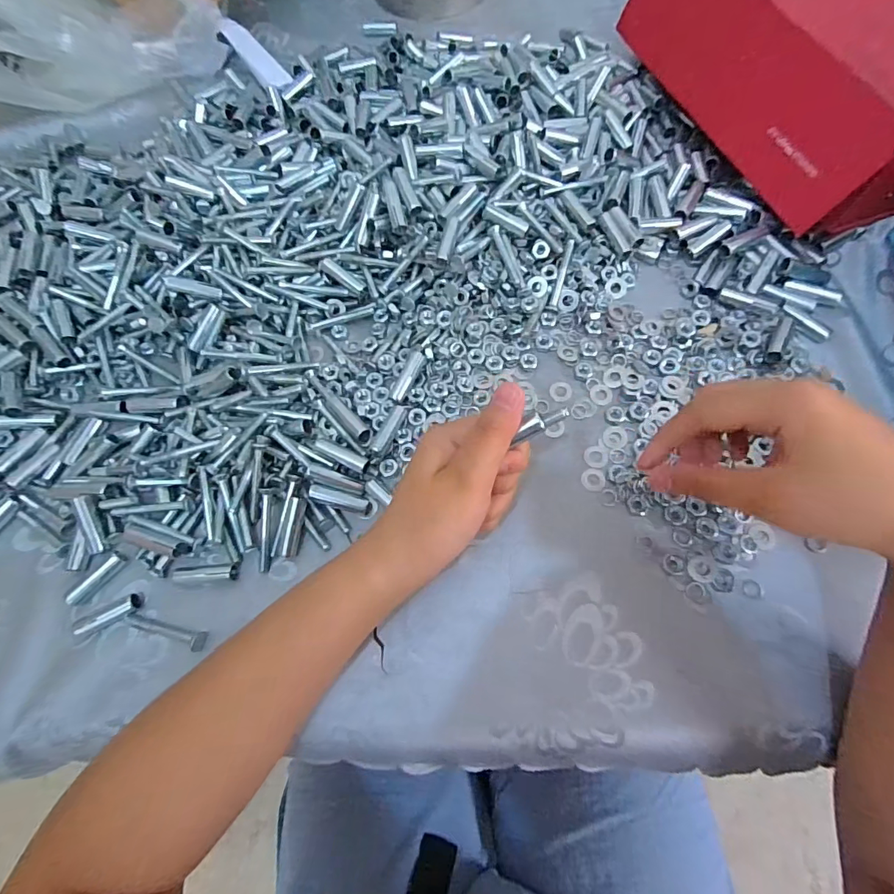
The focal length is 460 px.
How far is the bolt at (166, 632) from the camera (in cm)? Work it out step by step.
Endpoints: (124, 620), (206, 643)
True size ~ 5.4 cm
Apparent size = sqrt((206 - 124)**2 + (643 - 620)**2) = 85 px
Distance = focal length * true size / apparent size = 460 * 5.4 / 85 = 29.2 cm
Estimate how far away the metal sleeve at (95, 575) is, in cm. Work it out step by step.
Endpoints: (69, 605), (123, 553)
True size ~ 5.0 cm
Apparent size = sqrt((123 - 69)**2 + (605 - 553)**2) = 75 px
Distance = focal length * true size / apparent size = 460 * 5.0 / 75 = 30.7 cm
